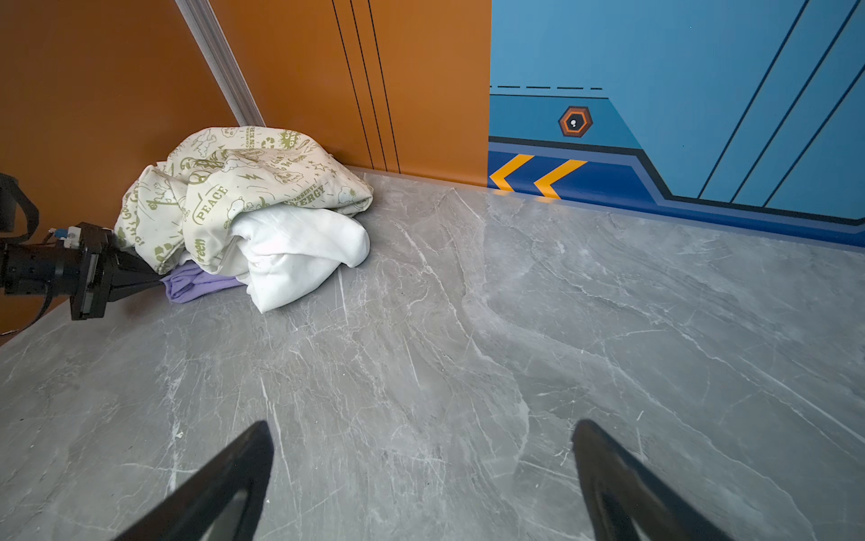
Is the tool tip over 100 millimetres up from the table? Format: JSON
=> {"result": true}
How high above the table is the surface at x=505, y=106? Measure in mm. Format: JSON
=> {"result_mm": 126}
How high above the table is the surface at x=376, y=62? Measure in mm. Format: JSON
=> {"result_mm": 188}
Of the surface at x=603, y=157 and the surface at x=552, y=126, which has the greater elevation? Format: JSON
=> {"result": "surface at x=552, y=126"}
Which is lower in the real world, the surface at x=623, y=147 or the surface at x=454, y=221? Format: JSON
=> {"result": "surface at x=454, y=221"}
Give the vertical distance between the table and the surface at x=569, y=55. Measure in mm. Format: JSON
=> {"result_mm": 192}
